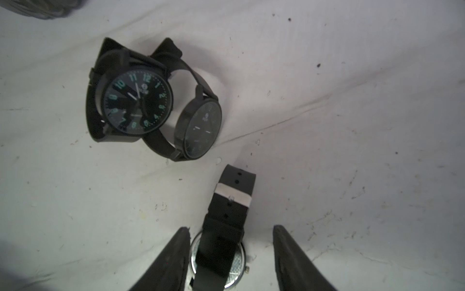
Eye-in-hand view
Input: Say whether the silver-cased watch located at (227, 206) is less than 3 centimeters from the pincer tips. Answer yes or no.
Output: Yes
